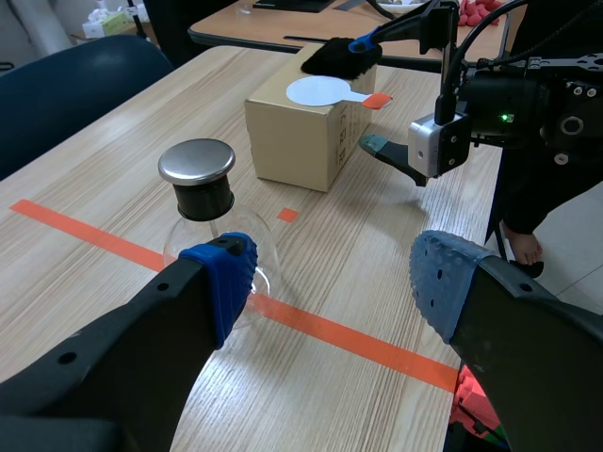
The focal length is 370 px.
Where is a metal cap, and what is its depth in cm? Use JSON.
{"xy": [195, 162], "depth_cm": 23.6}
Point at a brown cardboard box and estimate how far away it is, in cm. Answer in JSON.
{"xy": [302, 145], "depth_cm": 40.6}
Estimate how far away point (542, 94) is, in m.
0.300
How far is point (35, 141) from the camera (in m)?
0.551
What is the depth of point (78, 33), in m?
2.015
